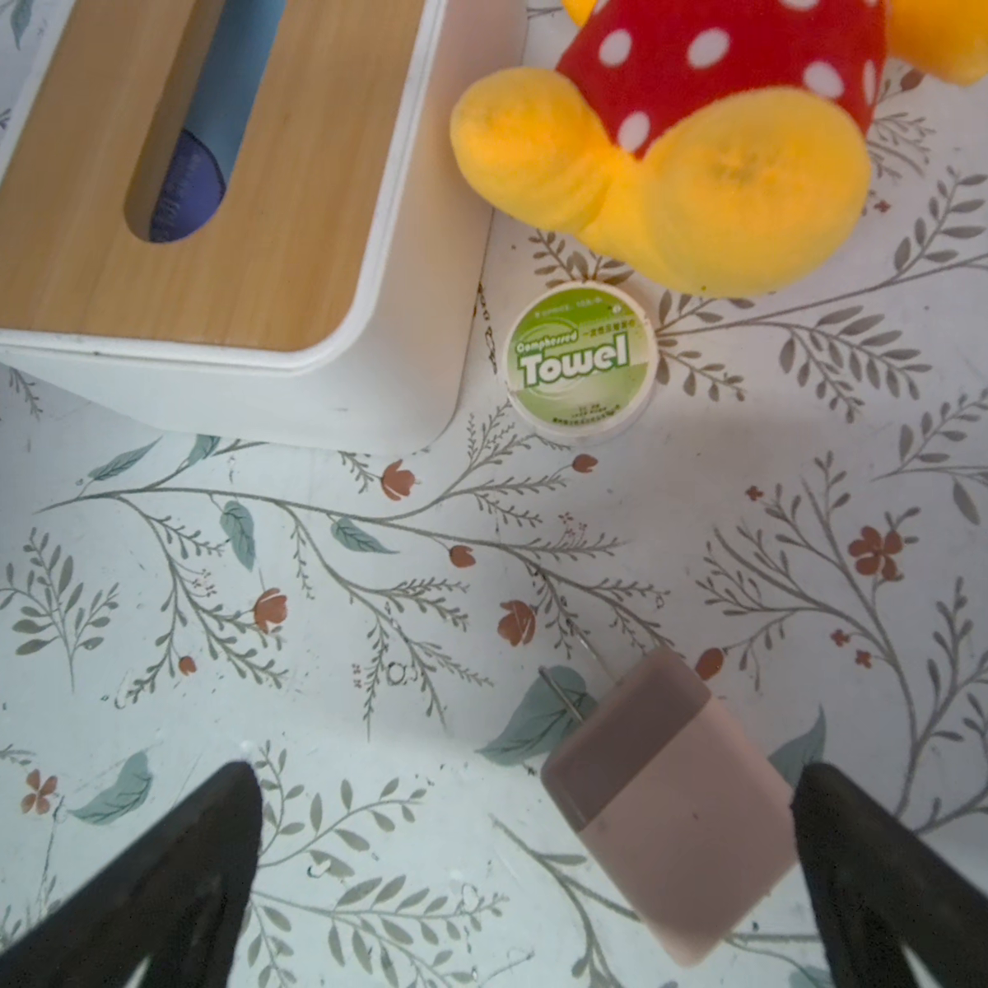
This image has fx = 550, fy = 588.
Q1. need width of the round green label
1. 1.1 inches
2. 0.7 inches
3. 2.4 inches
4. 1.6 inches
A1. 4. 1.6 inches

